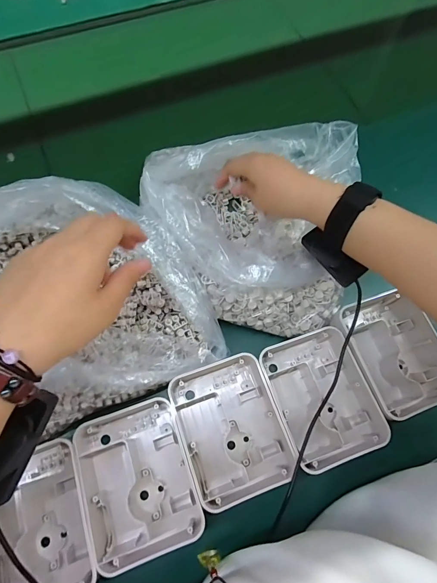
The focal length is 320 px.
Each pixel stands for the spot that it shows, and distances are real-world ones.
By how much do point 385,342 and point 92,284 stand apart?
1.108 feet

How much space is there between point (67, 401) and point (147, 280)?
14.4 centimetres

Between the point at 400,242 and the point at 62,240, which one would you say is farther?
the point at 400,242

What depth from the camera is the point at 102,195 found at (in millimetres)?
316

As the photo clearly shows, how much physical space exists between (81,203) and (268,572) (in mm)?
328

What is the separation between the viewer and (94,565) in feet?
0.878

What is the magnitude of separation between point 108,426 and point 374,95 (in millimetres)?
1158

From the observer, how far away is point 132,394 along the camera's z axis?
13.16 inches

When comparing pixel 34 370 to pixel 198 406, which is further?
pixel 198 406

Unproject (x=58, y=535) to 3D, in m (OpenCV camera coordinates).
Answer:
(-0.153, 0.234, 0.307)

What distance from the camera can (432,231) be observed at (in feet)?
0.876

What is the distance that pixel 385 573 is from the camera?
0.187 meters

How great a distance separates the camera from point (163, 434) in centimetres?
34.3

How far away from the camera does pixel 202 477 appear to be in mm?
318

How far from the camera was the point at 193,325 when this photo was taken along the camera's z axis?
1.150 feet

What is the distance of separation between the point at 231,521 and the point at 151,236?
31.7 centimetres

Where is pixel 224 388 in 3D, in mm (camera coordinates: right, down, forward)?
(7, 110, 362)

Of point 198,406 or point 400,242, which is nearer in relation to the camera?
point 400,242

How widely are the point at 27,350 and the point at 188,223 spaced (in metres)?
0.201

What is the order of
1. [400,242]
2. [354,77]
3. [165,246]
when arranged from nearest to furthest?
[400,242]
[165,246]
[354,77]

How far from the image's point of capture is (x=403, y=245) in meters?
0.278

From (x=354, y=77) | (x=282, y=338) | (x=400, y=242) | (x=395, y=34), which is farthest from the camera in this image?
(x=354, y=77)

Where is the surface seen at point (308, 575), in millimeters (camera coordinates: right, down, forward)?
(57, 181, 202)
